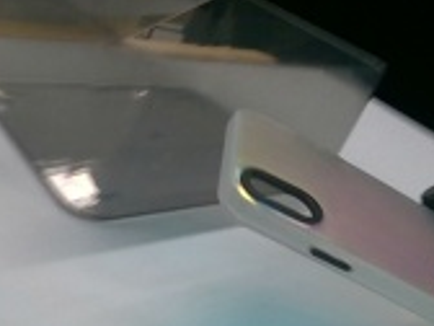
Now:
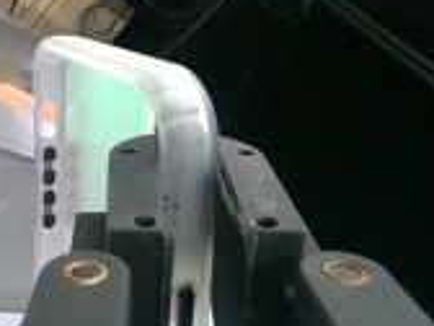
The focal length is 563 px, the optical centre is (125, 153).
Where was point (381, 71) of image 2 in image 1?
out of view
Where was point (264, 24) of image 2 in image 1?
out of view
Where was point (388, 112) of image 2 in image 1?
out of view
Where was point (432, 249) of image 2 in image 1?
out of view
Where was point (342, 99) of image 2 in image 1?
out of view
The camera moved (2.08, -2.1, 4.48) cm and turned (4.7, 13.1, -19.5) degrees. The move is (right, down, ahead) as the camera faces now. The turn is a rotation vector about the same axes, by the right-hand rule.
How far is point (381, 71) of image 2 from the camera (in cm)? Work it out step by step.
Match in image 1: out of view, so can't triangulate
Depth by eye ≈ 135.8 cm
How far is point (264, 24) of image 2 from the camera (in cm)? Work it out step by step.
Match in image 1: out of view, so can't triangulate
Depth by eye ≈ 158.4 cm
